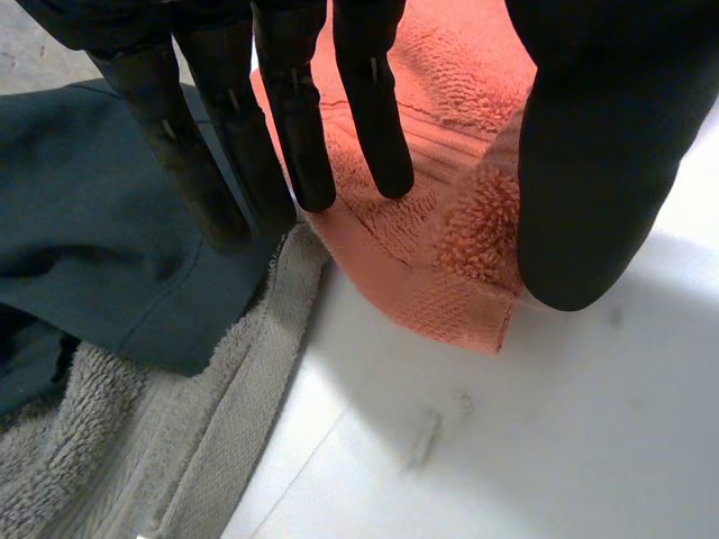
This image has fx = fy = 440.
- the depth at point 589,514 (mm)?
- About 89 millimetres.
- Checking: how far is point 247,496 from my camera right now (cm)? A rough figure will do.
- About 14 centimetres.
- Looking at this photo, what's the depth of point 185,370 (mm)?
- About 173 millimetres.
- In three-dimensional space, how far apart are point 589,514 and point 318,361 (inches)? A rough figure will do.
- About 3 inches.
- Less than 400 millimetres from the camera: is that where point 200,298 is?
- Yes.
